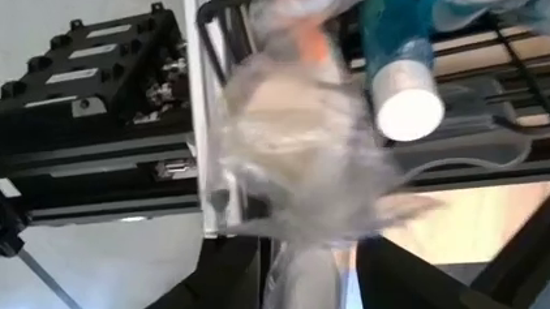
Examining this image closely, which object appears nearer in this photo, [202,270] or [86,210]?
[202,270]

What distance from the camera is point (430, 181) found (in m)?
0.285

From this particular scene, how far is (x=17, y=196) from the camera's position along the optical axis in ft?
1.095

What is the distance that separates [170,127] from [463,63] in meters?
0.186

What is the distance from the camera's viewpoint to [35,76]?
0.365 meters

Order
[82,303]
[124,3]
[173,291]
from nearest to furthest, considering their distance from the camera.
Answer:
[173,291]
[124,3]
[82,303]

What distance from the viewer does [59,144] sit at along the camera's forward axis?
29.7 centimetres

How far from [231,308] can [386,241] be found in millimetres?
42

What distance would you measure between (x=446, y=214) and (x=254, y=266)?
0.281 meters

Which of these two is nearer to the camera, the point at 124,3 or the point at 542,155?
the point at 542,155

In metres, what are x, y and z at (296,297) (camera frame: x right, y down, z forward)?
(0.006, 0.038, 0.109)

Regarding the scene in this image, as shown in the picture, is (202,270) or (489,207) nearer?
(202,270)

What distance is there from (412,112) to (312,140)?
4.9 cm

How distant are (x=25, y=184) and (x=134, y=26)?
17.4 centimetres

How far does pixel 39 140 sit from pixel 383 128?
0.259 meters

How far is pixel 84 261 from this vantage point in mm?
2007

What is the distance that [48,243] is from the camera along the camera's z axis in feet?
6.323

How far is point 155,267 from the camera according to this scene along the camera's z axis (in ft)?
6.521

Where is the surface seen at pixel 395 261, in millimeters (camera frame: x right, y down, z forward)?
(24, 21, 83)

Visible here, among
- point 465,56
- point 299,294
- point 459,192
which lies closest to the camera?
point 299,294

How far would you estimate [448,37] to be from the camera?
22.0 cm

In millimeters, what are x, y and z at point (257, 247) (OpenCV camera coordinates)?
(-4, 21, 93)

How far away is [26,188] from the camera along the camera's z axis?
1.070 feet
